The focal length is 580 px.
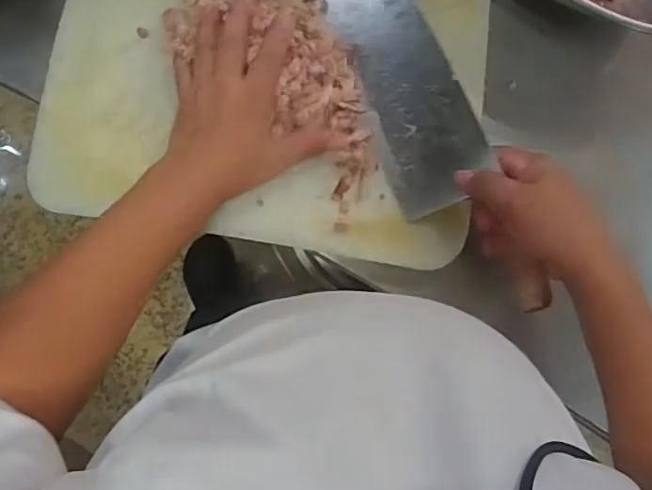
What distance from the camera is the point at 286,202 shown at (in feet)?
1.603

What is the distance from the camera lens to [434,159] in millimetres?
483

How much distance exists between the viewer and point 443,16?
499mm

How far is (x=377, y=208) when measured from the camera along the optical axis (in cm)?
49.2

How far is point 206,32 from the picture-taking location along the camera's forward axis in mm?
458

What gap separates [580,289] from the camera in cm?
39.7

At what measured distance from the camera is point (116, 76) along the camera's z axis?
48.0 cm
